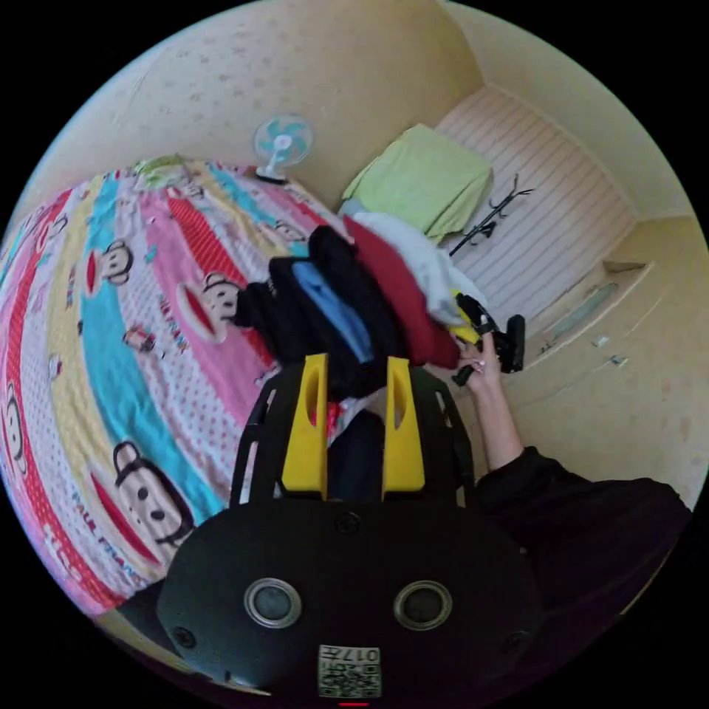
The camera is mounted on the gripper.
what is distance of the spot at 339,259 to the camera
Somewhere near 12.6 inches.
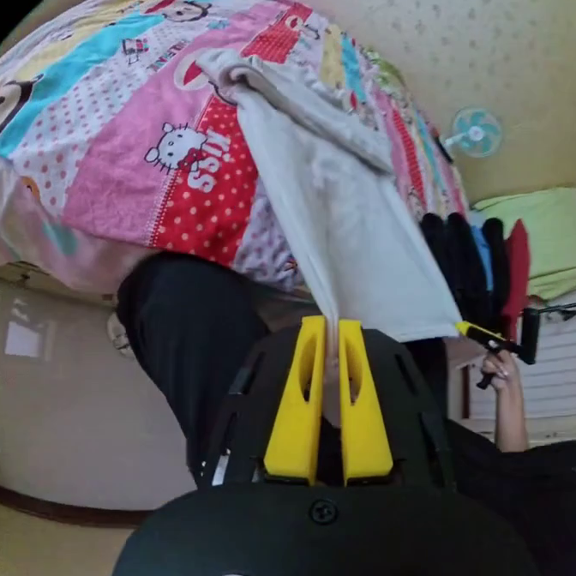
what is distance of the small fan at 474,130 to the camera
Somewhere near 41.6 inches.
